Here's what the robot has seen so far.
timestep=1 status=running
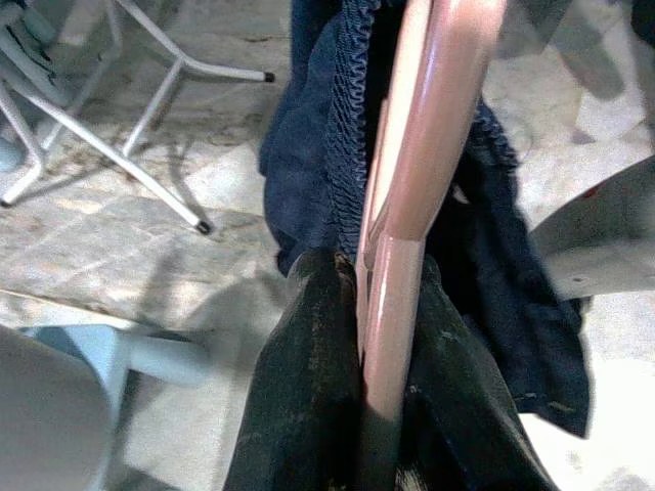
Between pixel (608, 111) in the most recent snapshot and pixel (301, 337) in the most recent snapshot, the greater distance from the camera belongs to pixel (608, 111) in the most recent snapshot.
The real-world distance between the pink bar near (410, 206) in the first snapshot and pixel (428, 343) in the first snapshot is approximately 0.8 in.
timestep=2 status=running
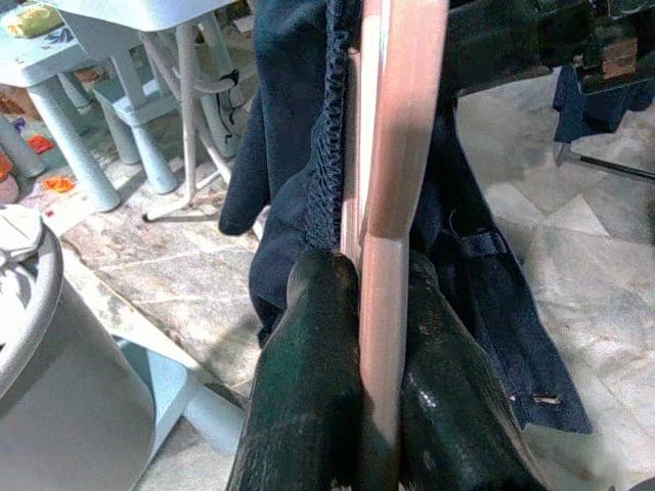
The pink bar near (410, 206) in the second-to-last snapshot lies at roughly 2.2 in from the camera.
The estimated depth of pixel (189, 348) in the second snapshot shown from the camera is 38.8 in.
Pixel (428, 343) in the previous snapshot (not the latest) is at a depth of 2.4 in.
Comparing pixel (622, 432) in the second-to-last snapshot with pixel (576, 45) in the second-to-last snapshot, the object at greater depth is pixel (576, 45) in the second-to-last snapshot.
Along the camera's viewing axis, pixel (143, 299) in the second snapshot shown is 43.1 in out.
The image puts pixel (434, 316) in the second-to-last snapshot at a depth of 2.6 in.
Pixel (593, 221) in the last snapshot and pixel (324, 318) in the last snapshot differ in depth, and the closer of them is pixel (324, 318) in the last snapshot.
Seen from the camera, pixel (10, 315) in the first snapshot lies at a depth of 38.2 in.
